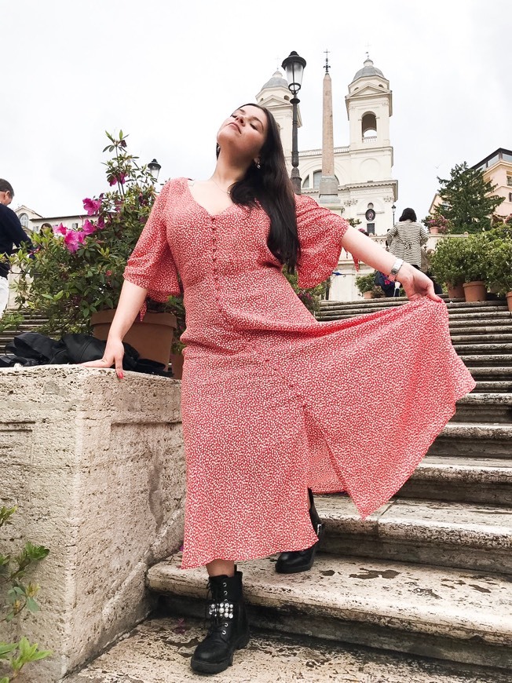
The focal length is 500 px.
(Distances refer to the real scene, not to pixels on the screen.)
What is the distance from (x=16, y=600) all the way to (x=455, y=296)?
7068 mm

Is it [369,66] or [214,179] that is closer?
[214,179]

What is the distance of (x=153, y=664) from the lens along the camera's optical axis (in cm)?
160

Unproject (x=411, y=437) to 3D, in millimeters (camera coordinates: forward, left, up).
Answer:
(1883, -590, -364)

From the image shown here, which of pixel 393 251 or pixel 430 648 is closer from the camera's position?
pixel 430 648

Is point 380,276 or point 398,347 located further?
point 380,276

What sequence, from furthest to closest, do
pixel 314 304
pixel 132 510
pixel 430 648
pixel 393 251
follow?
pixel 393 251, pixel 314 304, pixel 132 510, pixel 430 648

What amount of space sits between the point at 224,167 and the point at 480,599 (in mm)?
1883

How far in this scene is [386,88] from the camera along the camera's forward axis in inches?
1823

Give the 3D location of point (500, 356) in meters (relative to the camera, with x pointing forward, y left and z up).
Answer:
(4.15, -2.04, -0.12)

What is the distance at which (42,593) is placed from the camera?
1.57 meters

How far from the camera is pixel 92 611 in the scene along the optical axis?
5.43 feet

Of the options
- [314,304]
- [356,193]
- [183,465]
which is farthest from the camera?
[356,193]

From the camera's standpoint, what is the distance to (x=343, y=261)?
2069 cm

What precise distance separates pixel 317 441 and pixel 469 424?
5.91ft

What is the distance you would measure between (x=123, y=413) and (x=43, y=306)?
1205 mm

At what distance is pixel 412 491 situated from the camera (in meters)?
2.52

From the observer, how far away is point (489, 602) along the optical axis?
5.41 ft

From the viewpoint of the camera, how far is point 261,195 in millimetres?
2025

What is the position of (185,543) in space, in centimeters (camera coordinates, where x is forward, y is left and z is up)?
(163, 23, -66)

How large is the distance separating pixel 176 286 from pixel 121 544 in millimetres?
1014

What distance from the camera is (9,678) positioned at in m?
1.48

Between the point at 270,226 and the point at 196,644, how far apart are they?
1.54 metres
